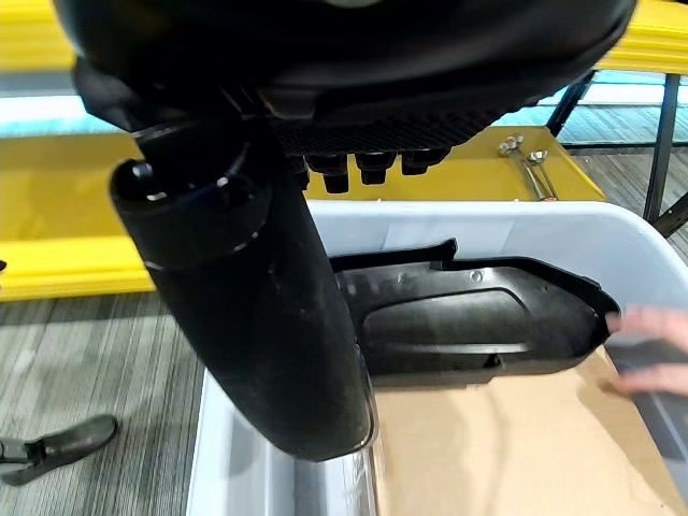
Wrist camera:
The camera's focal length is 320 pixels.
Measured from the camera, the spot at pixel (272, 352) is 65 mm away.
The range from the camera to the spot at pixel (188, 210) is 50 mm.
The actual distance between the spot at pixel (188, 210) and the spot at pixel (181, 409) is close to 744 mm.
